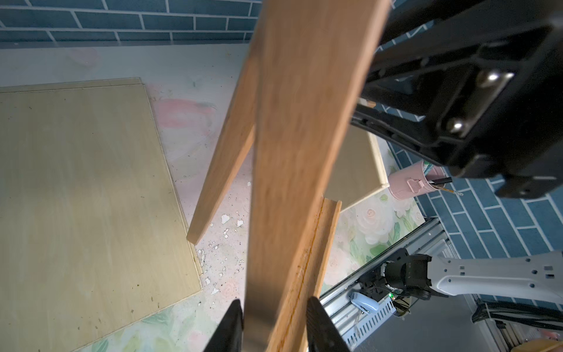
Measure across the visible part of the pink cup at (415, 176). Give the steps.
True size ≈ 8.6 cm
Edge pixels: (412, 165), (420, 194)
Size in the image = √((420 - 412)² + (194 - 165)²) = 30 px
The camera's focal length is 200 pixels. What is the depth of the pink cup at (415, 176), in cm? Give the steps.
Depth = focal length × true size / size in the image = 200 × 8.6 / 30 = 57.3 cm
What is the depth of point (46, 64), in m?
0.41
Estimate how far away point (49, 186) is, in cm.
35.9
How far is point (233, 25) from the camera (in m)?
0.58
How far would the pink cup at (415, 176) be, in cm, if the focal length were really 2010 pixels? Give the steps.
Depth = focal length × true size / size in the image = 2010 × 8.6 / 30 = 576.2 cm
